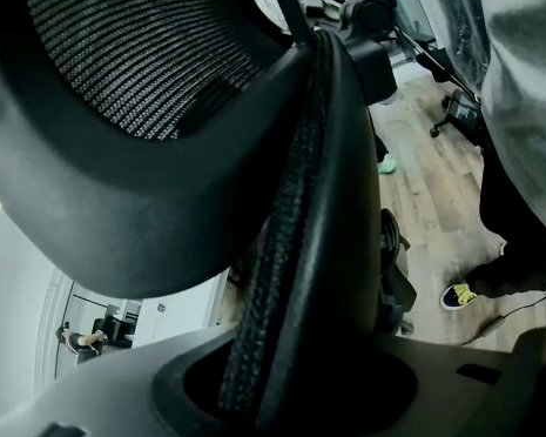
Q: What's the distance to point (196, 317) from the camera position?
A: It's roughly 54.1 cm from the lens.
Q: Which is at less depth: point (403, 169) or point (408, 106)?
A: The closer one is point (403, 169).
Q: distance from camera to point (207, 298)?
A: It's about 55.4 cm away.
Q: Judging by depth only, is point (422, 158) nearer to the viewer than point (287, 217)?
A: no
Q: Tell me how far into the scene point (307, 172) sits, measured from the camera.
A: Depth: 7.4 cm.
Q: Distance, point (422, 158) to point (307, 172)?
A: roughly 140.1 cm
